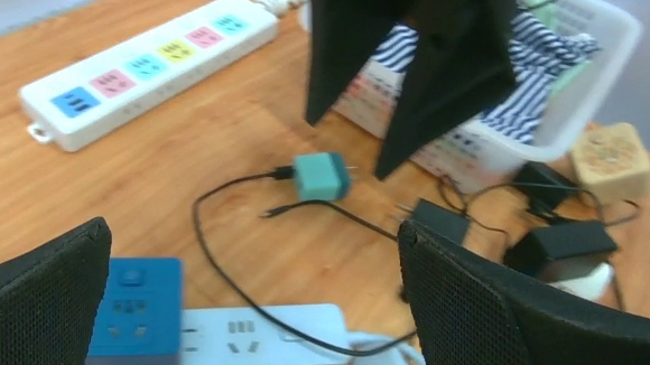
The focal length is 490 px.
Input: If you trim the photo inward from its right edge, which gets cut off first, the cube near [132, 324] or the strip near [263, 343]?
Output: the strip
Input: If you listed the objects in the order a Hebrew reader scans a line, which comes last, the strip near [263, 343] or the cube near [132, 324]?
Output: the cube
